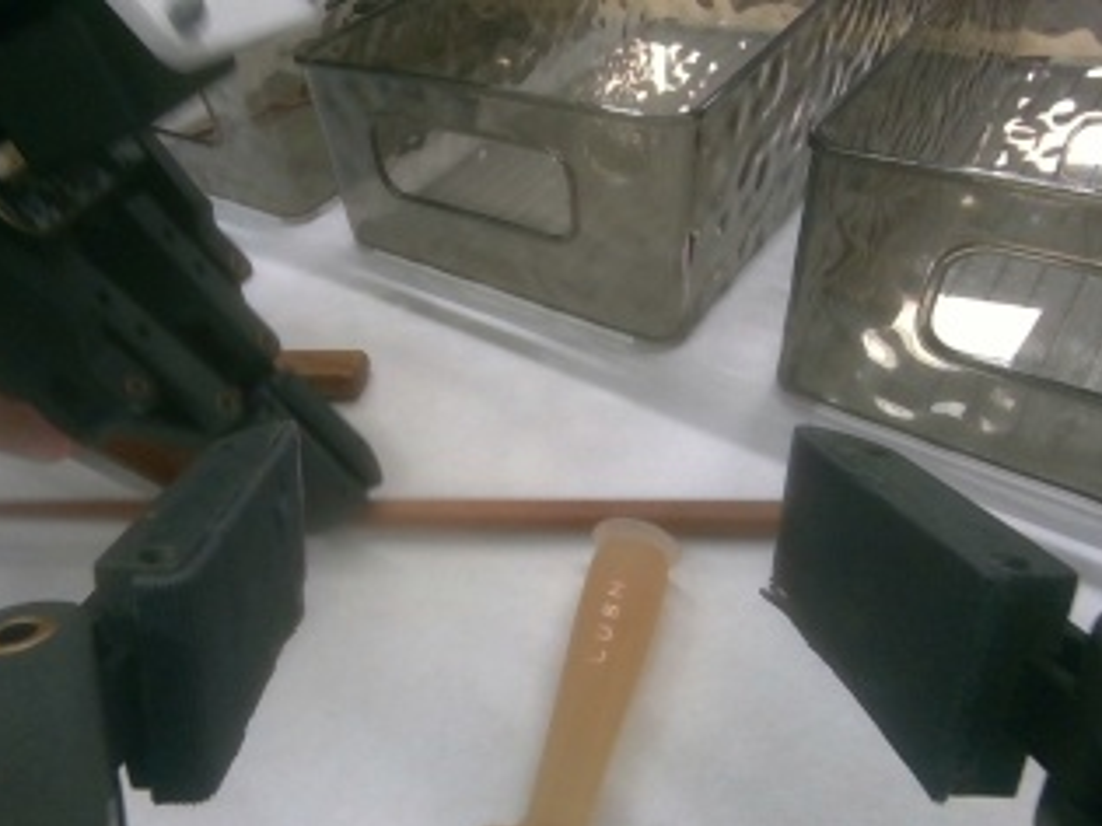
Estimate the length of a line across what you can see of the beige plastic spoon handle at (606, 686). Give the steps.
Physical span ≈ 1.5 cm
Edge pixels: (564, 675), (632, 693)
Apparent span = √((632 − 564)² + (693 − 675)²) = 70 px
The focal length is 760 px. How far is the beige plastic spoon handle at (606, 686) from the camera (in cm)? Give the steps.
Depth = focal length × physical span ÷ apparent span = 760 × 1.5 ÷ 70 = 16.3 cm
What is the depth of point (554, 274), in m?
0.251
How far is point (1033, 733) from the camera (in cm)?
6.5
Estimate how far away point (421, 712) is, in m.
0.172
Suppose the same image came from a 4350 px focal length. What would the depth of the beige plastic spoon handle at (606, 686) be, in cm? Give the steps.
Depth = focal length × physical span ÷ apparent span = 4350 × 1.5 ÷ 70 = 93.2 cm
